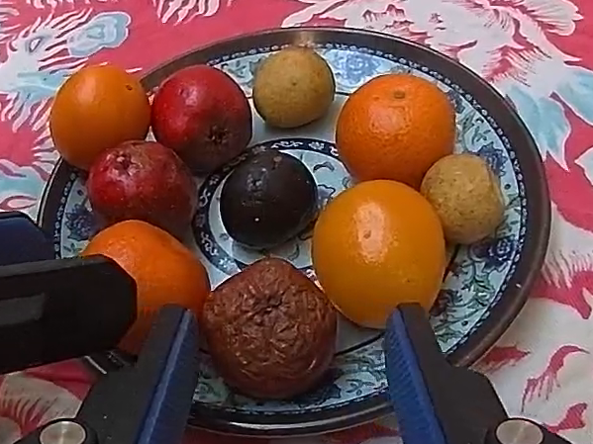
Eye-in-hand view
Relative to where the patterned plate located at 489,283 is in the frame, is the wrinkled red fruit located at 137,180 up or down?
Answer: up
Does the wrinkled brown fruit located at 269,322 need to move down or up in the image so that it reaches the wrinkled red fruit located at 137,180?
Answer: up
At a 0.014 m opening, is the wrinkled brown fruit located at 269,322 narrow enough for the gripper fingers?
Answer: no
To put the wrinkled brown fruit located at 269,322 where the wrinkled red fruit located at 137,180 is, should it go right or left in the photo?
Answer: left
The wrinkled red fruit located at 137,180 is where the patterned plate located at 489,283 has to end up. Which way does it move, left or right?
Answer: left
